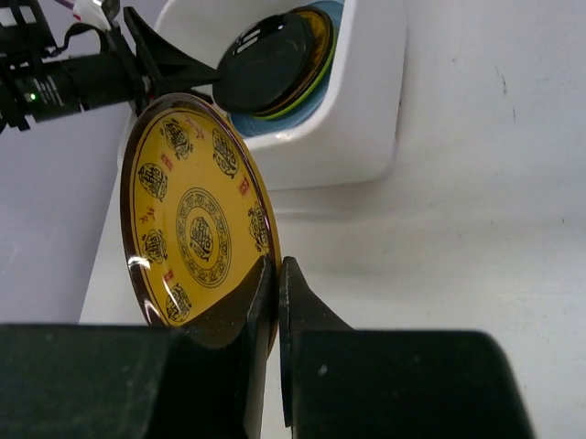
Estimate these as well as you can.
farther item, the point at <223, 23> vs the yellow patterned plate at <197, 230> - the point at <223, 23>
the point at <437, 252> depth estimate - 0.35 m
camera-nearest of the point at <116, 115> and the point at <312, 164> - the point at <312, 164>
